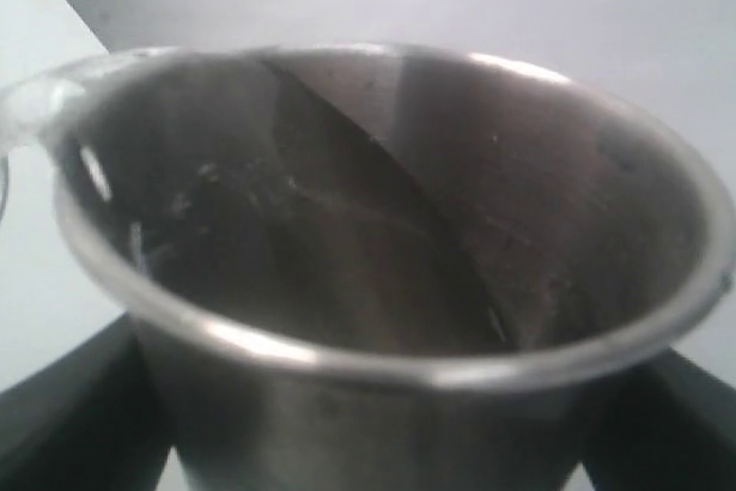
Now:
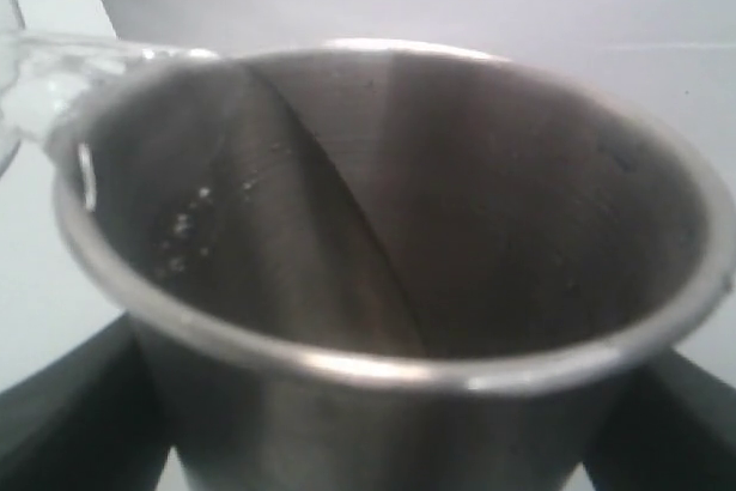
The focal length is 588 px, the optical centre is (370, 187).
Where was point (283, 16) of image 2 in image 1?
[278, 13]
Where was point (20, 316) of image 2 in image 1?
hidden
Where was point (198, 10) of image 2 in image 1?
[199, 33]
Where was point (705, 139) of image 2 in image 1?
out of view
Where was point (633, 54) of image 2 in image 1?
out of view
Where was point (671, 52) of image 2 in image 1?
out of view
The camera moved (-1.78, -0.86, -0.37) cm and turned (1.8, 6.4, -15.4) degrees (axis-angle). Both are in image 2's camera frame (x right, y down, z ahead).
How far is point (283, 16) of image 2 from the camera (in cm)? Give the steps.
Same point in image 1: (278, 13)
Lens distortion: small
With the camera's turn undone = (278, 13) rotated by (-1.8, -6.4, 15.4) degrees = (259, 2)
Disparity in x = 259 − 283 = -24 px
Pixels from centre = 259 − 370 = -111 px
Depth = (focal length × move right − pixels from centre × move ahead) ÷ disparity = (588 × (-1.78) − (-111) × (-0.37)) ÷ (-24) = (-1046.64 − 41.07) ÷ (-24) = -1087.71 ÷ (-24) = 45.3 cm
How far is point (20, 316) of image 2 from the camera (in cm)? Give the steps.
Same point in image 1: hidden, so can't triangulate
Estimated depth ≈ 29.0 cm
